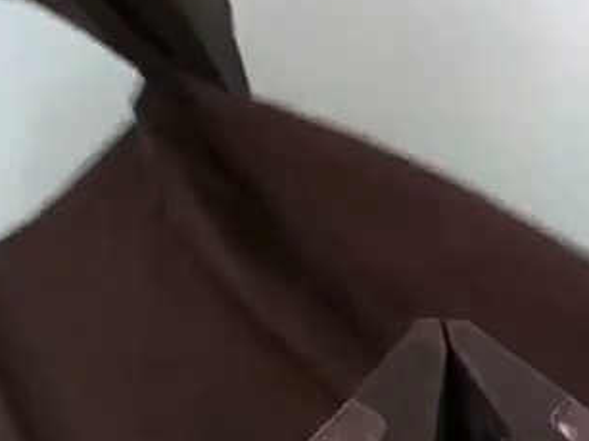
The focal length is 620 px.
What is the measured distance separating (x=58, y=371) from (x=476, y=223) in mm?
151

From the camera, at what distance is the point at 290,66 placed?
0.28m

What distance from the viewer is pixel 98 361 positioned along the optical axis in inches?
8.71

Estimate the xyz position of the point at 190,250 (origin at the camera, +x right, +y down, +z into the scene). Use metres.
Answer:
(-0.037, 0.011, 0.237)

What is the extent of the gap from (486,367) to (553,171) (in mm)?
154

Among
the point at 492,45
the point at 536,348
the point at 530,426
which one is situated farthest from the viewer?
the point at 492,45

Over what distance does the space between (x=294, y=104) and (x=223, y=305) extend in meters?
0.09

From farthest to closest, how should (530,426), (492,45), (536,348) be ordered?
(492,45), (536,348), (530,426)

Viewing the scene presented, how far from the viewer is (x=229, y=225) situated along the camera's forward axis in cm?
23.4

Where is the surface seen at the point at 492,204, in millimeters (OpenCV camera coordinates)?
(68, -6, 208)

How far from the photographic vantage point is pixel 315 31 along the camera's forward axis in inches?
11.37

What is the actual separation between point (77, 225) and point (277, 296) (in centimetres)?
8.9

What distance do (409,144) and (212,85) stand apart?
0.08 m

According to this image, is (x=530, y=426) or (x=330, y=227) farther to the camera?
(x=330, y=227)

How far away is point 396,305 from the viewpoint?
0.20m

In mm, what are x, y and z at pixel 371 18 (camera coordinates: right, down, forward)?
(36, -93, 287)

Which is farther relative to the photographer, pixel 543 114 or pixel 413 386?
pixel 543 114

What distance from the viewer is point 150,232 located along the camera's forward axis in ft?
0.81

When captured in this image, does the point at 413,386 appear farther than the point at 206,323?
No

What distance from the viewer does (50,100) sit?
29.8 cm

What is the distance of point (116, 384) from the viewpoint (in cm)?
21.5

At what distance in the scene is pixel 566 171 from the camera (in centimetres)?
21.3
